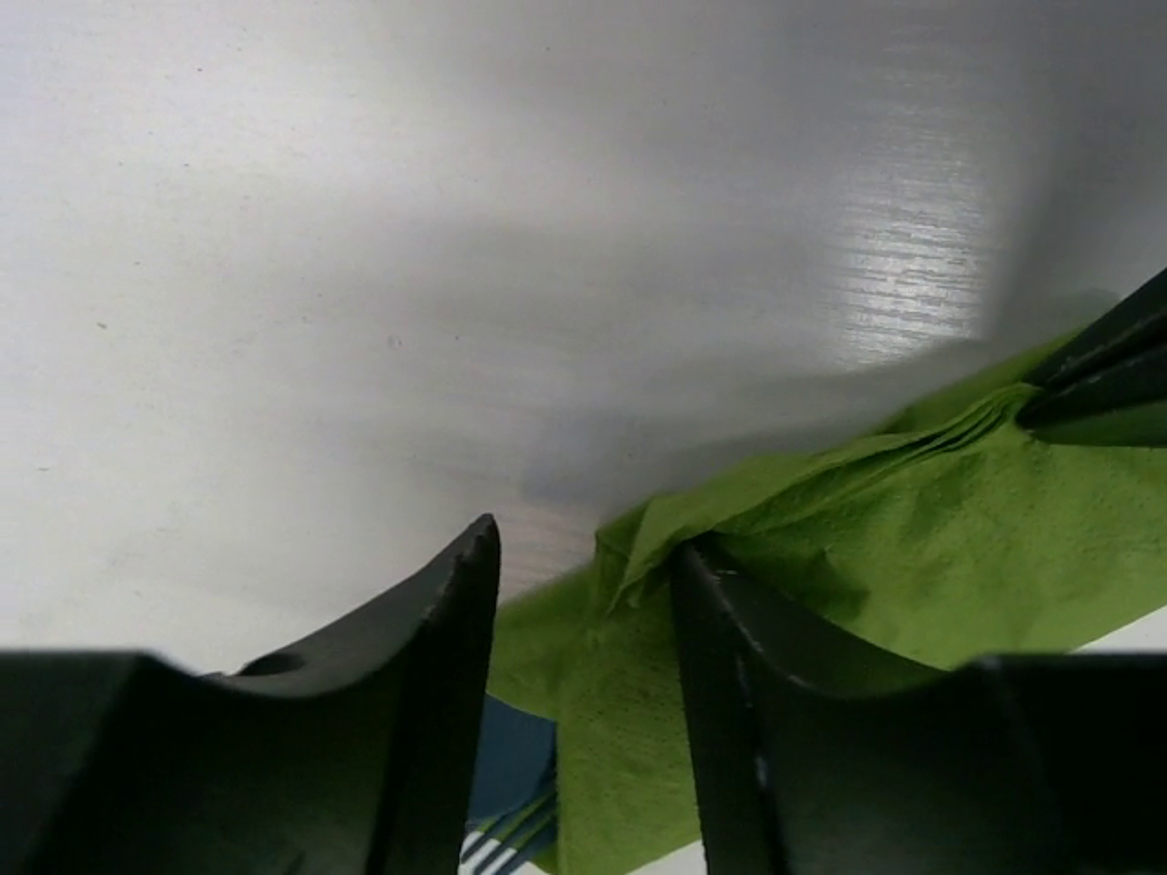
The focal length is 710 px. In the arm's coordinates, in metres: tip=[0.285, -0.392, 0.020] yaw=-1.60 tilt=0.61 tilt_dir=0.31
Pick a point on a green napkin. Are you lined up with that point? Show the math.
Green napkin: pixel (950, 536)
Going straight down, the gripper lands at: (589, 513)
Error right in the image ≈ 0.071 m
Error up in the image ≈ 0.005 m, after correcting for the viewing angle (in raw pixels, the point is below the landing spot)
Image right, in the arm's axes = (cos(yaw), sin(yaw)) = (cos(-1.60), sin(-1.60)) = (-0.029, -1.000)
Image up, in the arm's axes = (-sin(yaw), cos(yaw)) = (1.000, -0.029)
Move = error right × image right + error up × image up = 0.071 × (-0.029, -1.000) + 0.005 × (1.000, -0.029) = (0.003, -0.071) m
Target = tip + move = (0.285, -0.392) + (0.003, -0.071) = (0.288, -0.463) m
Distance to move = √(0.003² + (-0.071)²) = 0.071 m
Lined up (within 0.02 m)? 0.071 ≥ 0.02, so no
